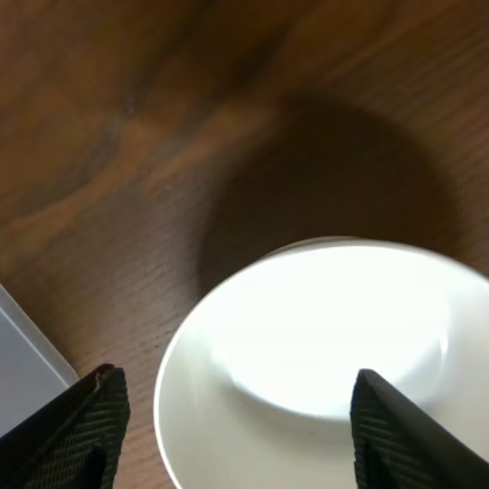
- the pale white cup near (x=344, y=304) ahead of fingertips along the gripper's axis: 7.2 centimeters
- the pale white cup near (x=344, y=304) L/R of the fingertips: right
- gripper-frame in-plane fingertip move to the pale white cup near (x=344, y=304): right 4.2 centimeters, then down 2.1 centimeters
